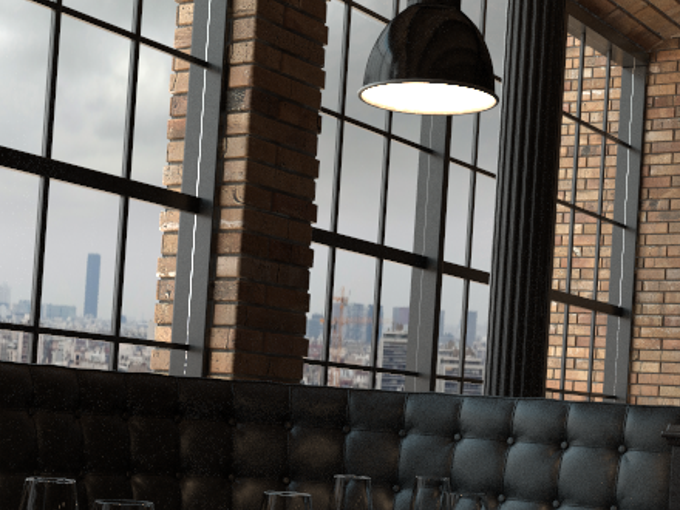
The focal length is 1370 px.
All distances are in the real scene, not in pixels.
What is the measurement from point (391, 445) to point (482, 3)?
350 centimetres

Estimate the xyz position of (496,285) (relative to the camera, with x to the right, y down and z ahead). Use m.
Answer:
(0.53, 0.10, 4.66)

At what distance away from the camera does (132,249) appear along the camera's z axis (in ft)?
16.1

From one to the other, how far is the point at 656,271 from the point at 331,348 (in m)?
3.30

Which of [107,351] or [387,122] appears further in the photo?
[387,122]

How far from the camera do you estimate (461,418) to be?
417cm

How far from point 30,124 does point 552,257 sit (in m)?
3.83

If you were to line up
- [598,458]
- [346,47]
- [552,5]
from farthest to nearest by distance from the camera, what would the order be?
1. [346,47]
2. [552,5]
3. [598,458]

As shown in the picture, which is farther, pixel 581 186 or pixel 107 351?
pixel 581 186

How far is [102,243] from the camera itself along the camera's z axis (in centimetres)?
478

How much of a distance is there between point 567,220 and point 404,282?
1.86 metres

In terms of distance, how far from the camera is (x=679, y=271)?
849 centimetres

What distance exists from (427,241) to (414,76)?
153 inches

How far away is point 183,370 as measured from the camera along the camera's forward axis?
513cm

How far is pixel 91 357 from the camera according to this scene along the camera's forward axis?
15.5 ft

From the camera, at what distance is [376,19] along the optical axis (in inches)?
247

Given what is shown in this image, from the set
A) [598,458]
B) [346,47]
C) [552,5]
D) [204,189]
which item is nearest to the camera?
[598,458]

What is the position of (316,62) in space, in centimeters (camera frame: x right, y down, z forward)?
(-10, -76, 552)

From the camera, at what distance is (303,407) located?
4269 mm

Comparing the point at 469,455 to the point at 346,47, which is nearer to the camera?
the point at 469,455

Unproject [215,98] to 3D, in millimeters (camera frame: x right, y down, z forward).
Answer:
(-470, -587, 5223)

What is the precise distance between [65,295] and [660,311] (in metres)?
4.86

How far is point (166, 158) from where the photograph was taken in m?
5.07
